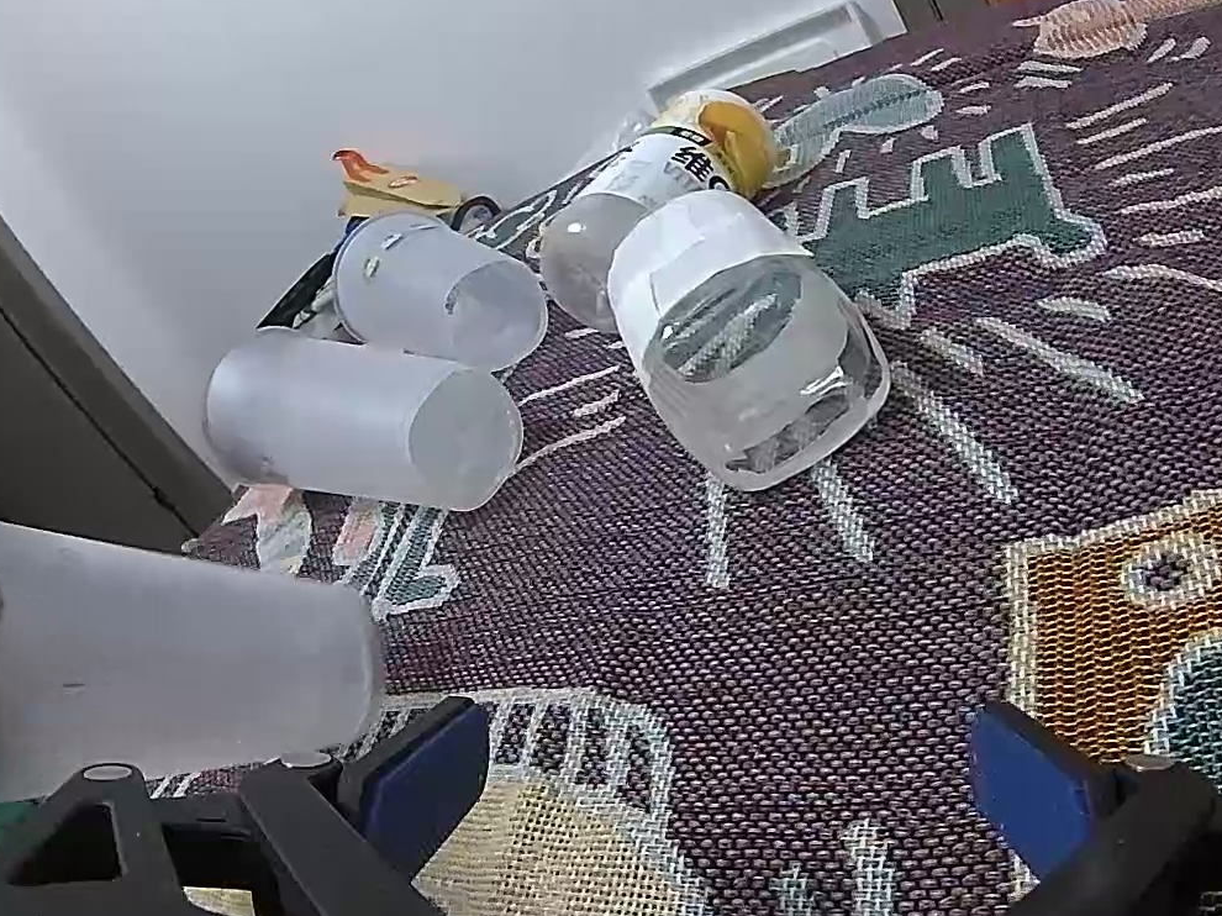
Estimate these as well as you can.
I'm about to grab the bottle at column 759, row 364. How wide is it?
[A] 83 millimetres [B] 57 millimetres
[B]

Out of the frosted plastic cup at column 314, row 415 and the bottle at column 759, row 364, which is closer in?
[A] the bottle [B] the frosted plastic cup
[A]

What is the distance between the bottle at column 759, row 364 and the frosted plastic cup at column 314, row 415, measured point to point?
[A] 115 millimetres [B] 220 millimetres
[B]

